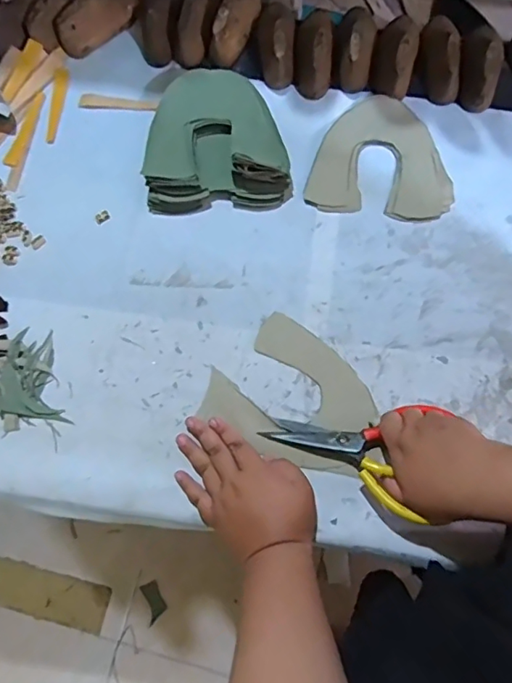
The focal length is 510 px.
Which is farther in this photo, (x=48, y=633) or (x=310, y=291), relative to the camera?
(x=48, y=633)

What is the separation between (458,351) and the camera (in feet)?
1.884

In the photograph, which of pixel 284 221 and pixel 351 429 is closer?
pixel 351 429

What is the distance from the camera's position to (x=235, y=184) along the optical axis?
0.625 m

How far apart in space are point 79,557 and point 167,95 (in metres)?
1.063

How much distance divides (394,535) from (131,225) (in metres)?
0.460

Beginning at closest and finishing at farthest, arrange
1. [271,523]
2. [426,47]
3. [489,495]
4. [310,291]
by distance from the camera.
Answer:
[489,495] < [271,523] < [310,291] < [426,47]

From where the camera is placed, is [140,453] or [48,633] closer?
[140,453]

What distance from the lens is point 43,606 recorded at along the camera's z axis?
120.6 centimetres

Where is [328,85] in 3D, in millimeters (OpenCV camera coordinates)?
(95, -337, 680)

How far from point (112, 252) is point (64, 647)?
1.015 m

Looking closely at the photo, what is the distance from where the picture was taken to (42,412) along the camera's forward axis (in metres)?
0.556

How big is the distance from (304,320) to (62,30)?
1.679ft

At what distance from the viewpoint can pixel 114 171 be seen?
65.4cm

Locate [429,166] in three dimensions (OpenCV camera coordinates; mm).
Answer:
(218, -220, 646)

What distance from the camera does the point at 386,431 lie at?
50.7 centimetres

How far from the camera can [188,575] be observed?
47.54 inches

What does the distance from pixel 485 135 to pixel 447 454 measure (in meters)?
0.436

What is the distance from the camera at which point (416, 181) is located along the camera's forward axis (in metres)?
0.641

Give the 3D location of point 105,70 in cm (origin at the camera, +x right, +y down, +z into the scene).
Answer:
(-20.7, -37.3, 70.9)

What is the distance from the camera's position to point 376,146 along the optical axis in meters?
0.653

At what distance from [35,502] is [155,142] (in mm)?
430

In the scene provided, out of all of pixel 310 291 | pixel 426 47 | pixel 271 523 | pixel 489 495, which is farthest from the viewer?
pixel 426 47
